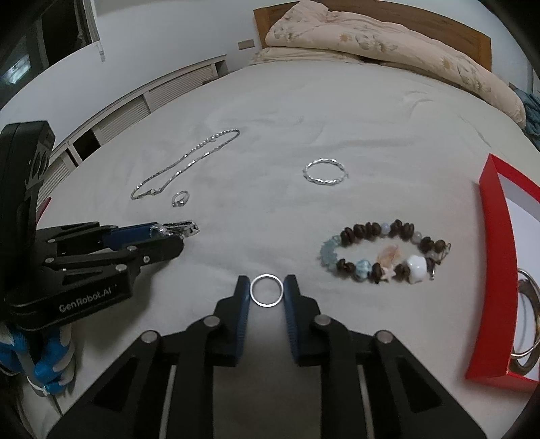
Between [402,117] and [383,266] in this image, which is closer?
[383,266]

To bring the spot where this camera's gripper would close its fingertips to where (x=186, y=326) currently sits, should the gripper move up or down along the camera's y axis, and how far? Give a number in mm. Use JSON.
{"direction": "down", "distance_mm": 23}

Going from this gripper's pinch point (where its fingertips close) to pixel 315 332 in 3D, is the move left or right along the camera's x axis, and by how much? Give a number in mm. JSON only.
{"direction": "right", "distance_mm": 18}

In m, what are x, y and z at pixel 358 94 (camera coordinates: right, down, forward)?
(0.189, -0.273, 0.330)

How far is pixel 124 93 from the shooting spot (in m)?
0.905

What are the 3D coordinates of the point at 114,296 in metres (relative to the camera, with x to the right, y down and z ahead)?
(-0.080, 0.036, 0.083)

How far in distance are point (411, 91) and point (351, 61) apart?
26.47 inches

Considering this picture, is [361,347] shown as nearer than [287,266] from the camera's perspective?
Yes

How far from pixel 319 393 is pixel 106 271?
4.94 inches

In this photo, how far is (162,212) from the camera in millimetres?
182

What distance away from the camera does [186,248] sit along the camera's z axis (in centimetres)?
14.7

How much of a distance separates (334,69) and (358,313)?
843 mm

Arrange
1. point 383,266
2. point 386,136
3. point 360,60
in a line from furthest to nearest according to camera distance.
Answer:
1. point 360,60
2. point 386,136
3. point 383,266

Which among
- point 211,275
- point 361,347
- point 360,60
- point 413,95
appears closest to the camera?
point 361,347

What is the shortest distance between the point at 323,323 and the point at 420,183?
0.510 feet

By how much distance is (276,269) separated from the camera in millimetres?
123

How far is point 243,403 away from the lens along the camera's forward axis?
2.97 inches

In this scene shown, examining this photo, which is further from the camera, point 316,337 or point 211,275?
point 211,275

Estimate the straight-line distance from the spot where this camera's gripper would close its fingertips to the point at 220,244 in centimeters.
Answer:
4.4

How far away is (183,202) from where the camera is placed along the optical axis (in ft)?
0.603

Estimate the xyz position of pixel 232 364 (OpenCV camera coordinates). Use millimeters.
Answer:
(-13, 53, 66)

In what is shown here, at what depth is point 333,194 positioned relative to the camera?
0.155 meters

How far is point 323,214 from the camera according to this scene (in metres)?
0.144

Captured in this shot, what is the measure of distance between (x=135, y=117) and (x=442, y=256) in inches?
64.69

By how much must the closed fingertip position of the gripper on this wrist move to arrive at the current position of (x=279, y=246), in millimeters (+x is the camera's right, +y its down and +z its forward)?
(7, -24, 4)

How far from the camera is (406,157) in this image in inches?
6.76

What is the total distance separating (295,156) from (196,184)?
4.08 inches
